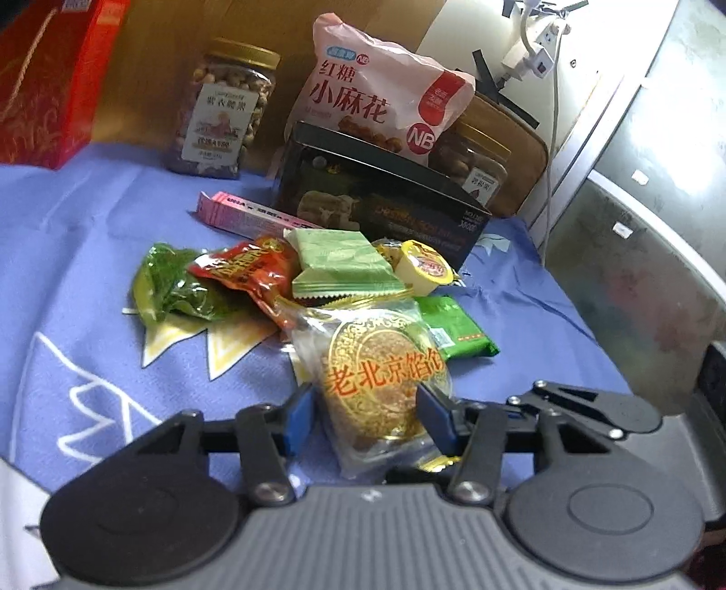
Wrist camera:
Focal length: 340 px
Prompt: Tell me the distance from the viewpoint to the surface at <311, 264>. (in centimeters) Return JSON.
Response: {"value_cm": 19.4}

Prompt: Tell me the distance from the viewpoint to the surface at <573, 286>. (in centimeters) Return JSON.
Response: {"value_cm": 60.0}

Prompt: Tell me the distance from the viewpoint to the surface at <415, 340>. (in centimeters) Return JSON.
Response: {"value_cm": 17.3}

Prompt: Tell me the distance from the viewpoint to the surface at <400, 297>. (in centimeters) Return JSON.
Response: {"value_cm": 19.9}

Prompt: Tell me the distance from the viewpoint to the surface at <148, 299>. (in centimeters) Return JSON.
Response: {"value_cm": 15.4}

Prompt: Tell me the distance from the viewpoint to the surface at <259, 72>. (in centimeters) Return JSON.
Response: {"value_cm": 27.8}

